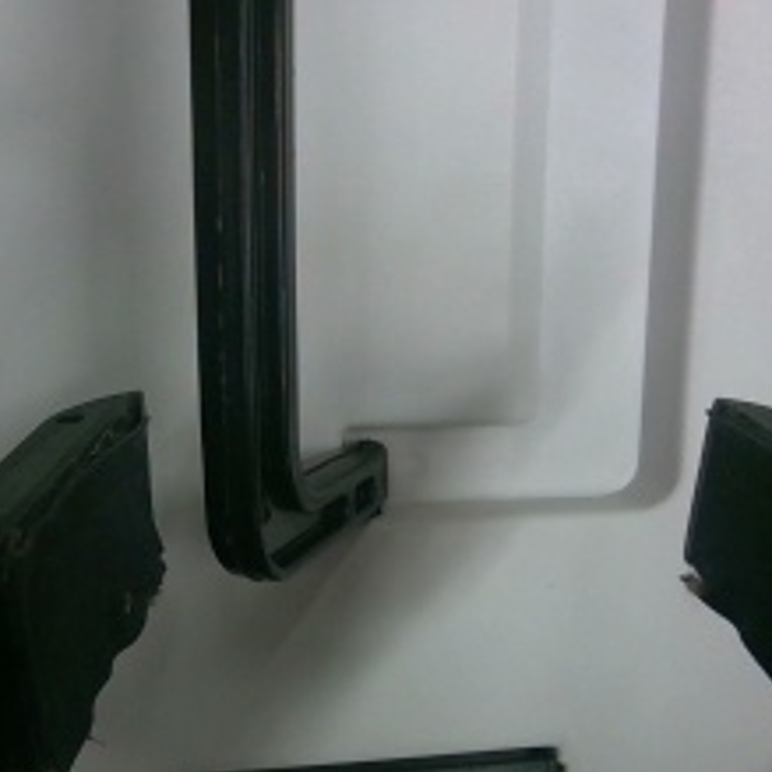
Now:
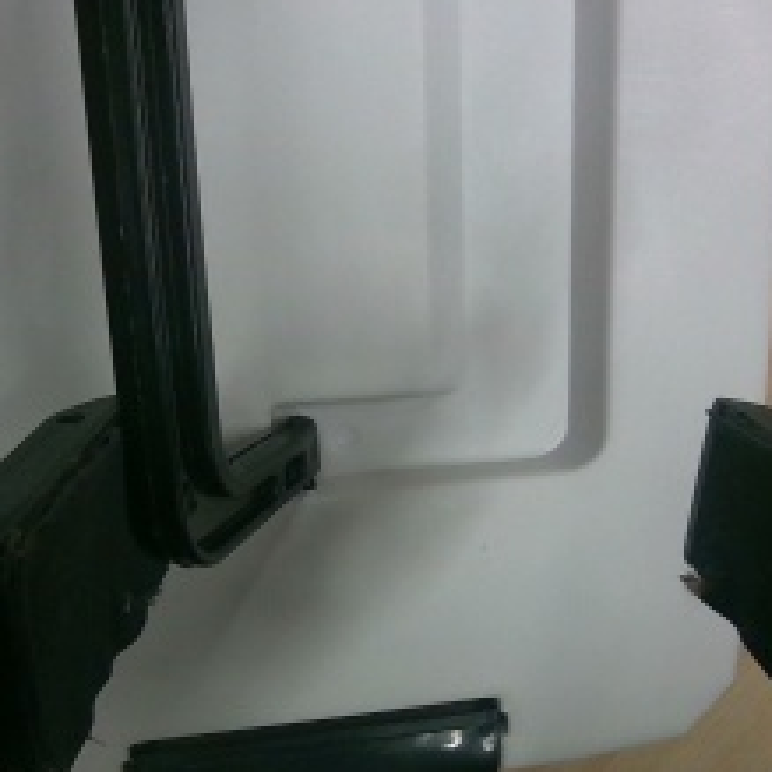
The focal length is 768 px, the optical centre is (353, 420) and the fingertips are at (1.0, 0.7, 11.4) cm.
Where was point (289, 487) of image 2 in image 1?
[358, 510]
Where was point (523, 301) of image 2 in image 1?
[600, 334]
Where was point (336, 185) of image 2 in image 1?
[420, 209]
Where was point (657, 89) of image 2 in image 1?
[745, 125]
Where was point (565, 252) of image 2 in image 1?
[644, 286]
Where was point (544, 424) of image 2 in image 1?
[616, 460]
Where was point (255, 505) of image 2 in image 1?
[326, 525]
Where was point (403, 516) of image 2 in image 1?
[470, 548]
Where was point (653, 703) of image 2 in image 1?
[718, 761]
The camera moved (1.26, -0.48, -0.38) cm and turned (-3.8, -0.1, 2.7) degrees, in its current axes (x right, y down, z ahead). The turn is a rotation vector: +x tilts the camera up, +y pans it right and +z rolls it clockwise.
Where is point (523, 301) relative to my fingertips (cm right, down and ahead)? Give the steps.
Same point in image 1: (600, 334)
Lens distortion: small
Without the rotation = (600, 334) rotated by (3.8, 0.1, -2.7) degrees = (598, 270)
Parallax in x = 598 - 523 = 75 px
Pixels from centre = 598 - 353 = 245 px
Depth = (focal length × move right - pixels from centre × move ahead) / parallax = (768 × 1.26 - 245 × (-0.38)) / 75 = (967.68 - (-93.1)) / 75 = 1060.78 / 75 = 14.1 cm
Right of the camera = (x - centre x) × depth / focal length = (523 - 353) × 14.1 / 768 = 3.1 cm
Down from the camera = (y - centre y) × depth / focal length = (301 - 420) × 14.1 / 768 = -2.2 cm
Offset = (right, down, depth) - fingertips = (3.1, -2.2, 14.1) - (1.0, 0.7, 11.4) = (2.1, -2.9, 2.7) cm
If I closed now, would that point be between the fingertips? no
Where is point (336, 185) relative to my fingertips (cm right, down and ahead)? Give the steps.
Same point in image 1: (420, 209)
Lens distortion: small
Without the rotation = (420, 209) rotated by (3.8, 0.1, -2.7) degrees = (411, 150)
Parallax in x = 411 - 336 = 75 px
Pixels from centre = 411 - 353 = 58 px
Depth = (focal length × move right - pixels from centre × move ahead) / parallax = (768 × 1.26 - 58 × (-0.38)) / 75 = (967.68 - (-22.04)) / 75 = 989.72 / 75 = 13.2 cm
Right of the camera = (x - centre x) × depth / focal length = (336 - 353) × 13.2 / 768 = -0.3 cm
Down from the camera = (y - centre y) × depth / focal length = (185 - 420) × 13.2 / 768 = -4.0 cm
Offset = (right, down, depth) - fingertips = (-0.3, -4.0, 13.2) - (1.0, 0.7, 11.4) = (-1.3, -4.7, 1.8) cm
If I closed now, would that point be between the fingertips? no
